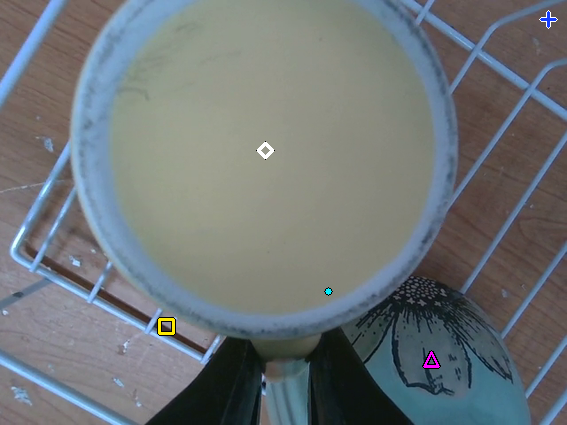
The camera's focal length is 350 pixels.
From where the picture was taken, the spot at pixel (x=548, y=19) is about 7 inches away.
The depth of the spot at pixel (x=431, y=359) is 5 inches.
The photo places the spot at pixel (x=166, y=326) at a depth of 7 inches.
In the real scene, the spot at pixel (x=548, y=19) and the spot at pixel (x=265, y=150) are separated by 8 inches, point to point.
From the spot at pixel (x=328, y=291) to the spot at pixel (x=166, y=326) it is 5 inches.
